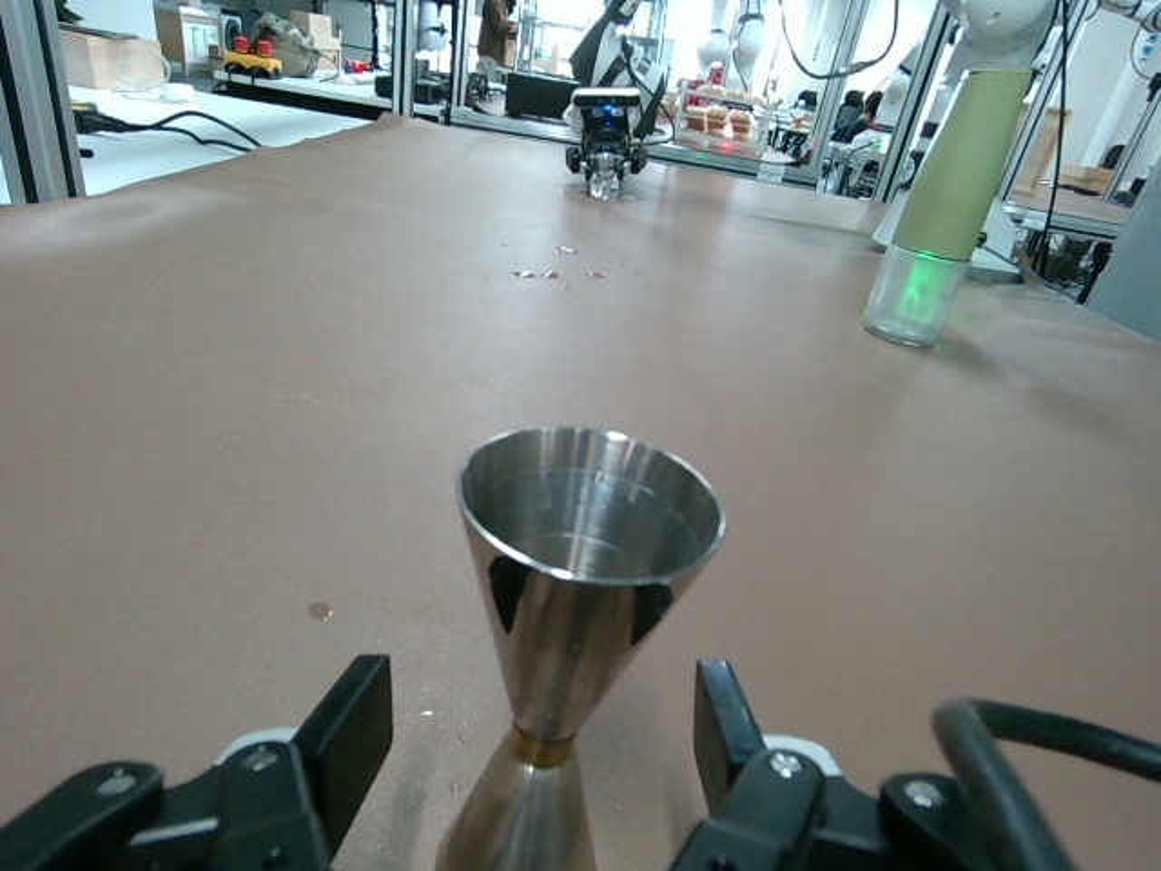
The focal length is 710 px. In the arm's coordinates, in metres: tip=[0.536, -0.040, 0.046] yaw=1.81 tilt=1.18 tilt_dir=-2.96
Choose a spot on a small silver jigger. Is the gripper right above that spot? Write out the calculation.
Small silver jigger: pixel (594, 527)
Spot straight below the gripper: (541, 709)
Offset right in the picture ≈ 0.005 m
Offset up in the picture ≈ 0.005 m
Picture right, in the arm's axes = (cos(yaw), sin(yaw)) = (cos(1.81), sin(1.81)) = (-0.237, 0.972)
Picture up, in the arm's axes = (-sin(yaw), cos(yaw)) = (-0.972, -0.237)
Move = offset right × picture right + offset up × picture up = 0.005 × (-0.237, 0.972) + 0.005 × (-0.972, -0.237) = (-0.006, 0.004) m
Target = tip + move = (0.536, -0.040) + (-0.006, 0.004) = (0.530, -0.036) m
Length of the move = √((-0.006)² + 0.004²) = 0.007 m
Lined up (within 0.02 m)? 0.007 < 0.02, so yes
